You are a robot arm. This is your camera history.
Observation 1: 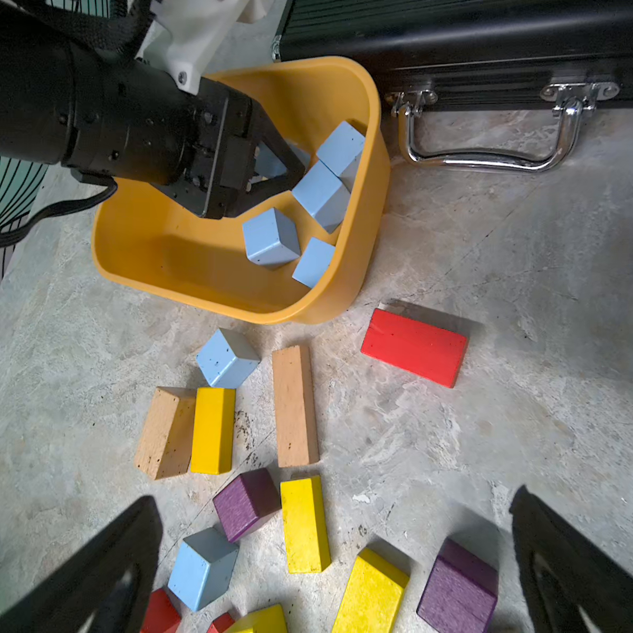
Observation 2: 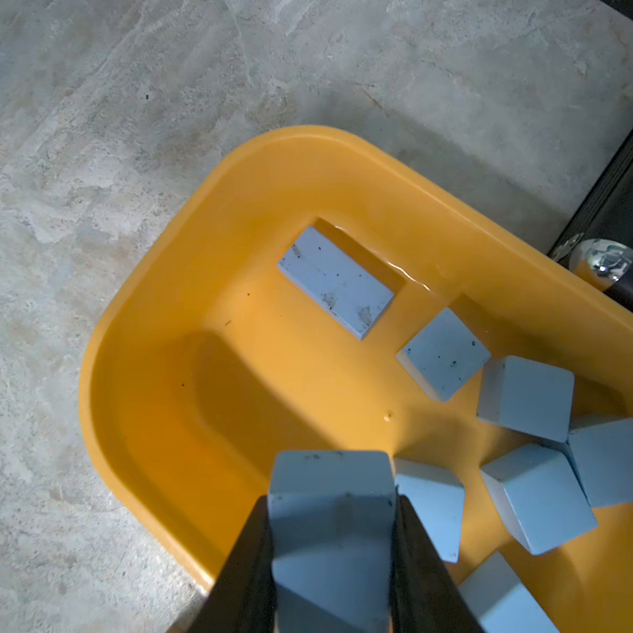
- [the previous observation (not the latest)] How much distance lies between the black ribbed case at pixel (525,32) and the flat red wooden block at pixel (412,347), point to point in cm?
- The direct distance between the black ribbed case at pixel (525,32) and the flat red wooden block at pixel (412,347) works out to 16.5 cm.
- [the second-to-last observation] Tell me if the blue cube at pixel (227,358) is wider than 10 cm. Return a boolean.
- False
